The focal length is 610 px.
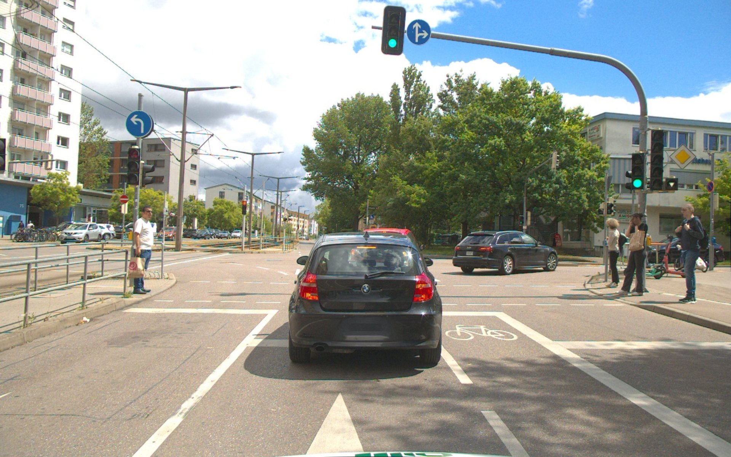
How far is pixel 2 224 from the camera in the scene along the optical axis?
57461 mm

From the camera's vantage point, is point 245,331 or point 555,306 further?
point 555,306

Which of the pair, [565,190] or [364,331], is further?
[565,190]

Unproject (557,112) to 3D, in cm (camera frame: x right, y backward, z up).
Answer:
(1237, -4094, 709)

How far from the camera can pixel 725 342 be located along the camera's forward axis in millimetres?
8326

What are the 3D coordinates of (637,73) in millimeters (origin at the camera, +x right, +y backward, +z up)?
(6280, -14526, 3400)

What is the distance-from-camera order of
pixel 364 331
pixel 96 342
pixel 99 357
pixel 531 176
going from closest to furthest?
pixel 364 331 < pixel 99 357 < pixel 96 342 < pixel 531 176

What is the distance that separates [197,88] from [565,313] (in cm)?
3199

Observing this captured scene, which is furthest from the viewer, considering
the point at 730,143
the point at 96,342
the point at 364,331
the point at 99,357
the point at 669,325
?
the point at 730,143

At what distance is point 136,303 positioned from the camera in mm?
11459

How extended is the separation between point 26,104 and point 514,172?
5836 cm

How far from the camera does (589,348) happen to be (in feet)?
26.0

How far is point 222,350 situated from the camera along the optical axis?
7495 millimetres

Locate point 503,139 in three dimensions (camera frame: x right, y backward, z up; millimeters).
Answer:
(9089, -42368, 5585)

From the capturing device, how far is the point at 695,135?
162ft

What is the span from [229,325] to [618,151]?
44.3 metres

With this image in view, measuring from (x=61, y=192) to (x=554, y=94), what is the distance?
40.7 m

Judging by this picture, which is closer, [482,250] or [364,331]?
[364,331]

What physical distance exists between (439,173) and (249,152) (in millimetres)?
25821

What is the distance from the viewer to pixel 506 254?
20.7 m

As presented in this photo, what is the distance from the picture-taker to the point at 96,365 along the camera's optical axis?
6.57 m

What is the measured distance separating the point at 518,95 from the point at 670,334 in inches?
1432

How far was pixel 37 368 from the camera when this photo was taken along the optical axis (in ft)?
21.3
